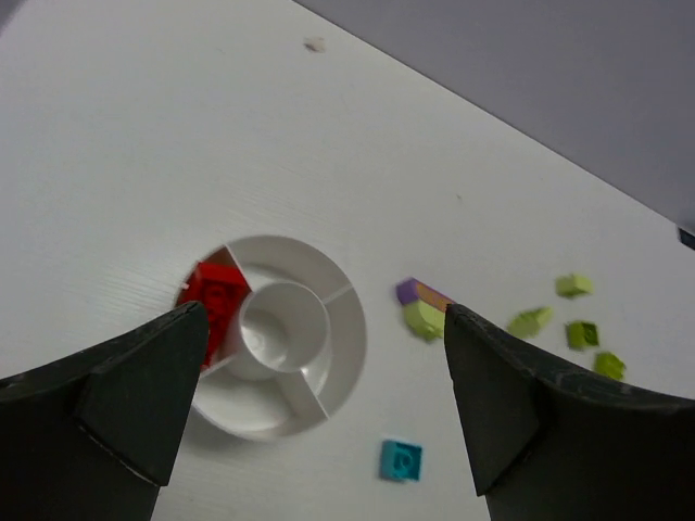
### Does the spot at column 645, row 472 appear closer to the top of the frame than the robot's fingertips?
no

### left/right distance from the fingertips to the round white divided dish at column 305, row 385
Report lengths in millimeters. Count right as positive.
-20

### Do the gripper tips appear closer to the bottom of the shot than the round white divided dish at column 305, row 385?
no

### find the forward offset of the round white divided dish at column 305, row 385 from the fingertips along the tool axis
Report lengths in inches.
1.9

